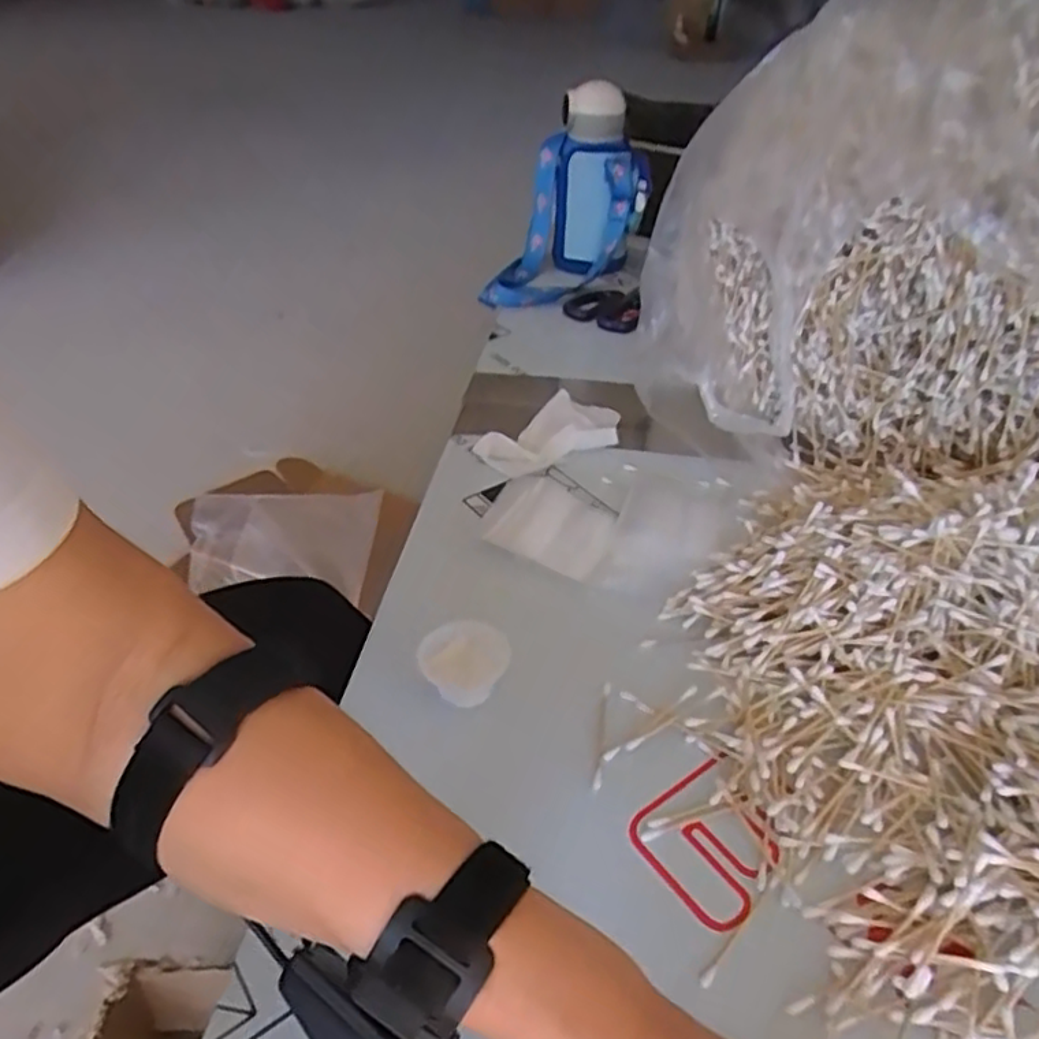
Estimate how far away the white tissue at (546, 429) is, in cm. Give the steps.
Opposite edges: (476, 456), (613, 410)
Physical size ≈ 12.7 cm
Apparent size = √((613 - 476)² + (456 - 410)²) = 145 px
Focal length ≈ 770 px
Depth = focal length · physical size / apparent size = 770 · 12.7 / 145 = 67.4 cm
